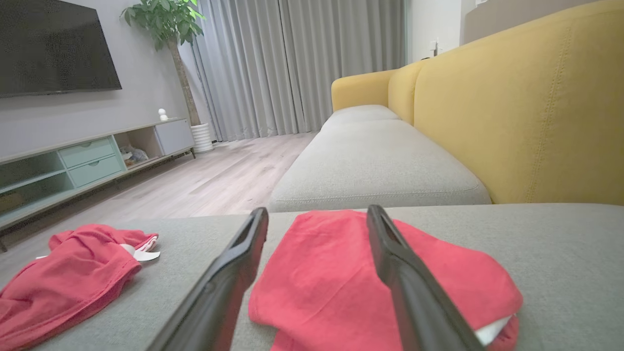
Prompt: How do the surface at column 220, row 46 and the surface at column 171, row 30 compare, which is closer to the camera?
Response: The surface at column 171, row 30

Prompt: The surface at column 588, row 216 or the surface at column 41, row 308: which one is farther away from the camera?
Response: The surface at column 588, row 216

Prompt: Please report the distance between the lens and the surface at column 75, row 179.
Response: Roughly 1.74 metres

